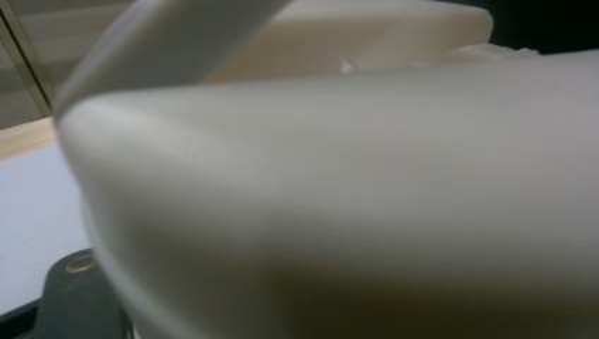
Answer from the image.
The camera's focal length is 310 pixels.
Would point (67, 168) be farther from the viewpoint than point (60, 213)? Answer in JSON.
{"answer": true}

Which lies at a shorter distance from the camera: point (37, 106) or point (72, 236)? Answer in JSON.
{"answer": "point (72, 236)"}

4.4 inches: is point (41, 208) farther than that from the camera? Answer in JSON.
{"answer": true}

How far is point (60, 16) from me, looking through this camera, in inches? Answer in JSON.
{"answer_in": 40.1}

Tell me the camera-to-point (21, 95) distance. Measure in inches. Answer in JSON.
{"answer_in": 40.3}

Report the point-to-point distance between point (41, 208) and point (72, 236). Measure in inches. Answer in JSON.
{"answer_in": 1.3}

